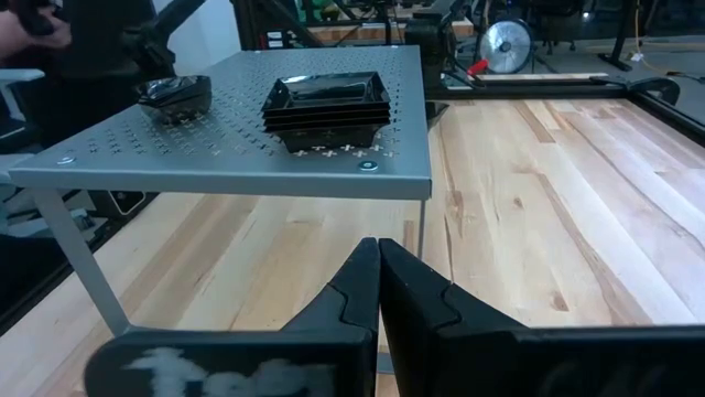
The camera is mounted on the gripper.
distance between the square plate at [327, 106] and the teardrop plate at [174, 97]	125 mm
Euclidean distance the point at [658, 57] to the point at [562, 269]	4959 mm
camera-to-point at [562, 269] distance	324 mm
